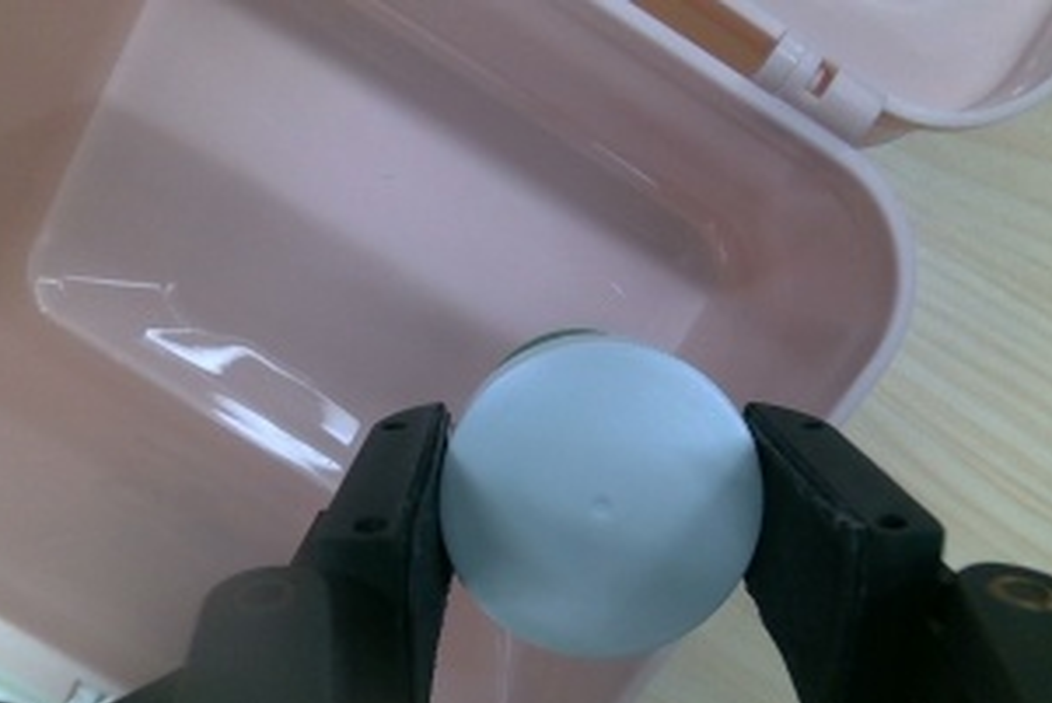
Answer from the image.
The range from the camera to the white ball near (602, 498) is 92 millimetres.
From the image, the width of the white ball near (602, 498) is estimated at 39 millimetres.
